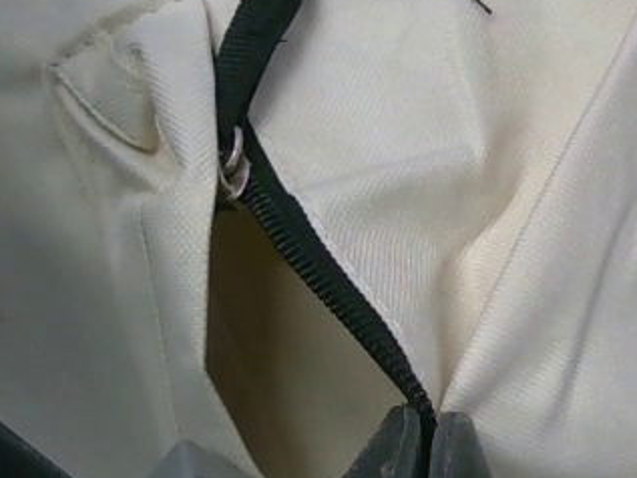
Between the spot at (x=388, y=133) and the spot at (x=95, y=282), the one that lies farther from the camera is the spot at (x=95, y=282).
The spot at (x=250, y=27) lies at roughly 200 millimeters from the camera.
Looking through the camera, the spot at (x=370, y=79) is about 203 millimeters away.
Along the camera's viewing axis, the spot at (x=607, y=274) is 196 millimeters out.
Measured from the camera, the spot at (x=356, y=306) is 183 millimeters away.
